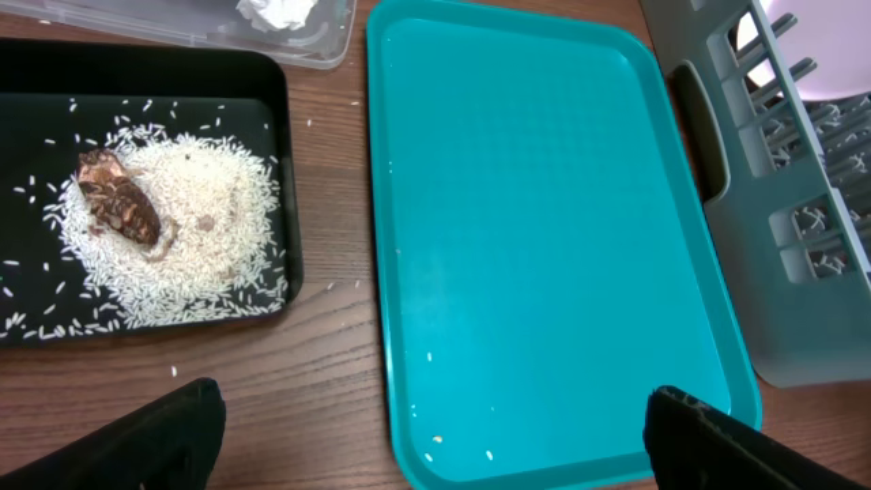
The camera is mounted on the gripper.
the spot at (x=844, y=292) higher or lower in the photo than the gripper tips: higher
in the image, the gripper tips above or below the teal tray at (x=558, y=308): below
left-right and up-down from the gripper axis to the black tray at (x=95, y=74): left: 22.2 centimetres; up: 4.7 centimetres
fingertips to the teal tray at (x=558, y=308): 27.0 centimetres
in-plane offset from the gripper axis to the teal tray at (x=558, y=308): right: 9.6 centimetres; down: 12.4 centimetres
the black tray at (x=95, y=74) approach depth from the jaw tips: 23.4 centimetres
